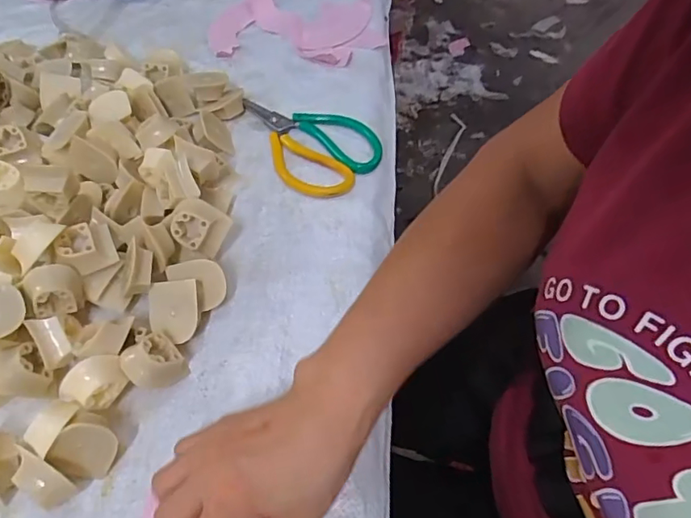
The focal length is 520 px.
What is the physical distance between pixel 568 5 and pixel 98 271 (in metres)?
1.976

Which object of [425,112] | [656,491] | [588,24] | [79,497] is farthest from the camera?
[588,24]

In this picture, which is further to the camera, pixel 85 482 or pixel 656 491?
pixel 85 482

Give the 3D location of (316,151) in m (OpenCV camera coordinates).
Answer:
(-0.031, -0.107, 0.519)

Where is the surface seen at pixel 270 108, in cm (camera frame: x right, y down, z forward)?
(-8.3, -16.2, 55.5)

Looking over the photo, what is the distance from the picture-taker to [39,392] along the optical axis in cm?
36.2

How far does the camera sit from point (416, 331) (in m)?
0.319

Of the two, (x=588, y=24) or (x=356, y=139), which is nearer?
(x=356, y=139)

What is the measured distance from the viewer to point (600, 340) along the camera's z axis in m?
0.231

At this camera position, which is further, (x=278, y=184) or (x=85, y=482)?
(x=278, y=184)

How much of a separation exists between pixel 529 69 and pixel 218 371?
1586 millimetres

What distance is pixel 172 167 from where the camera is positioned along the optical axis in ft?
1.429

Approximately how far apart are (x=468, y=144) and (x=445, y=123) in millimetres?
141

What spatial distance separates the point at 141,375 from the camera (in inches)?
14.07

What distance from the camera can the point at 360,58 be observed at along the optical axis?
59.5cm

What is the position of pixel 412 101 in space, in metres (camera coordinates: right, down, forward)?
(0.191, -0.468, 1.587)

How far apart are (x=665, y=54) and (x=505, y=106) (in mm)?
1421

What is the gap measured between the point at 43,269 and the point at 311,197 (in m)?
0.239

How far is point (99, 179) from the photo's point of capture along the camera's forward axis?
0.482 meters

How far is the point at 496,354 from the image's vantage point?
0.426m

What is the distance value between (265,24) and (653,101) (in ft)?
1.669

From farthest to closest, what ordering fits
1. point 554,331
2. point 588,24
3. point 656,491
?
1. point 588,24
2. point 554,331
3. point 656,491

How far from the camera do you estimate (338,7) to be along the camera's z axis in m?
0.643
